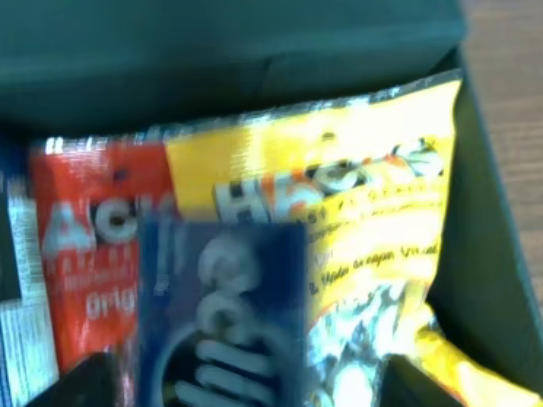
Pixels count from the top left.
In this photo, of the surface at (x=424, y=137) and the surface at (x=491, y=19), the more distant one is the surface at (x=491, y=19).
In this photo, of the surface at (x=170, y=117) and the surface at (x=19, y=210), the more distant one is the surface at (x=170, y=117).
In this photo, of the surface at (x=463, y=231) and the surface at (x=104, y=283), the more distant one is the surface at (x=463, y=231).
